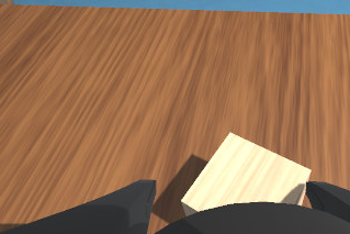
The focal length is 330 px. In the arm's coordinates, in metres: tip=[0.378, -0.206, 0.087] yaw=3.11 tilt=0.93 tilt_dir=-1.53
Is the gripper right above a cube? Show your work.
Cube: at (246, 178)
Spot straight below the gripper: (231, 192)
Offset right in the image ≈ 0.007 m
Offset up in the image ≈ 0.005 m
Image right, in the arm's axes = (cos(yaw), sin(yaw)) = (cos(3.11), sin(3.11)) = (-1.000, 0.032)
Image up, in the arm's axes = (-sin(yaw), cos(yaw)) = (-0.032, -1.000)
Move = offset right × image right + offset up × image up = 0.007 × (-1.000, 0.032) + 0.005 × (-0.032, -1.000) = (-0.007, -0.005) m
New position = tip + move = (0.378, -0.206) + (-0.007, -0.005) = (0.371, -0.211) m
Length of the move = √((-0.007)² + (-0.005)²) = 0.009 m
Lined up (within 0.02 m)? 0.009 < 0.02, so yes
